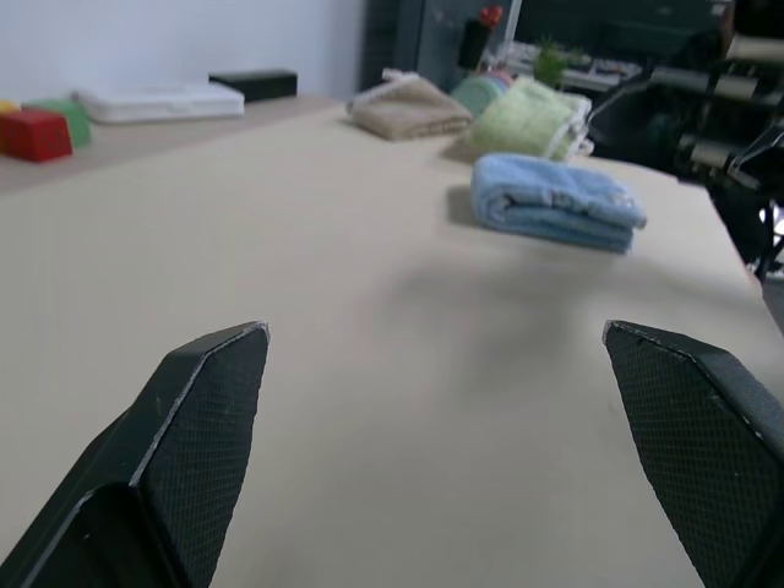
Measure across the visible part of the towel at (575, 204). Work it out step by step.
Real size: about 15.5 cm
Opposite edges: (471, 185), (646, 218)
Apparent size = sqrt((646 - 471)^2 + (218 - 185)^2) = 178 px
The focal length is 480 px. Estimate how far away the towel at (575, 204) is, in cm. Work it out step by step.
Depth = focal length * real size / apparent size = 480 * 15.5 / 178 = 41.8 cm
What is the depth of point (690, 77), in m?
0.243
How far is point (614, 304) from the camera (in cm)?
34.4
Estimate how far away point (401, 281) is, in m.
0.323
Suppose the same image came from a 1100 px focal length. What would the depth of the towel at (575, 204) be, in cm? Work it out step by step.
Depth = focal length * real size / apparent size = 1100 * 15.5 / 178 = 95.8 cm
